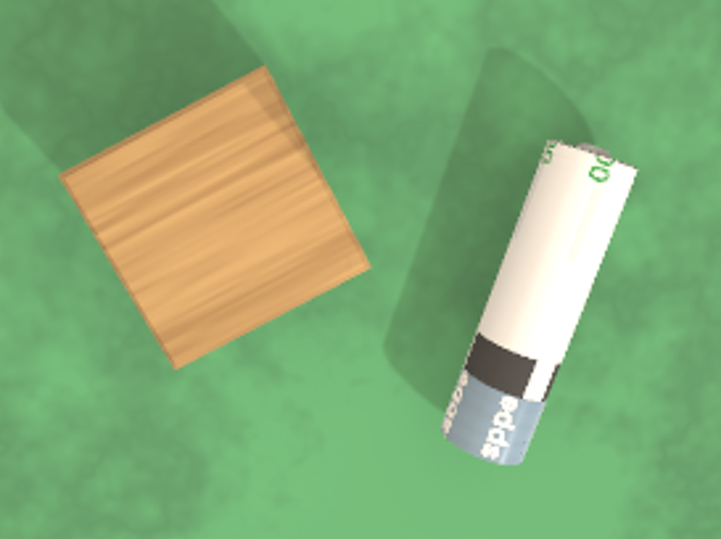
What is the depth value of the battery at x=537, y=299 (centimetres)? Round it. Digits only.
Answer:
17
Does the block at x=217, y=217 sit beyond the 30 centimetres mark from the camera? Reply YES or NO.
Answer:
NO
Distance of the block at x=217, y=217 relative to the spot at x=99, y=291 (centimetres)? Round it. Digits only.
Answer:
5
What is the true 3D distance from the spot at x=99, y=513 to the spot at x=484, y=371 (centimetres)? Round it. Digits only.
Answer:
9
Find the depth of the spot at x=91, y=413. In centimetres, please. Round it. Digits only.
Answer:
18
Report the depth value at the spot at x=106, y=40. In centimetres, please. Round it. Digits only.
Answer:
17
